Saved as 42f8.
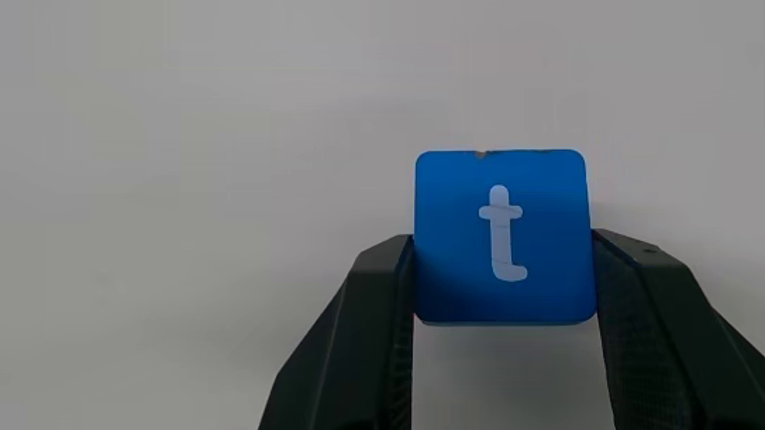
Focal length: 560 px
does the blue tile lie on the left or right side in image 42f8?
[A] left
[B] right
B

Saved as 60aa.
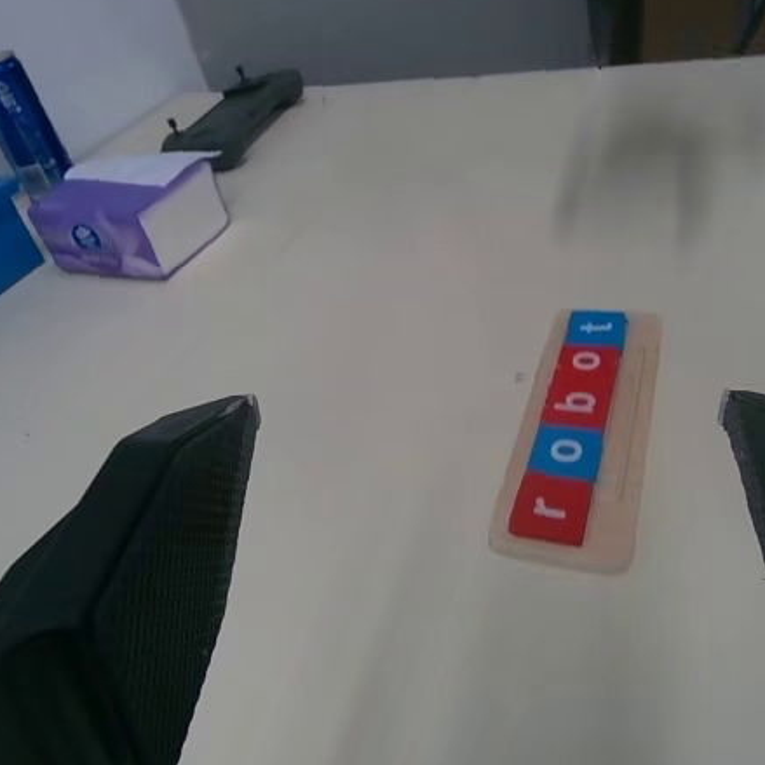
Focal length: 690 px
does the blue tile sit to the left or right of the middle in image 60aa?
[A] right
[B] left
A

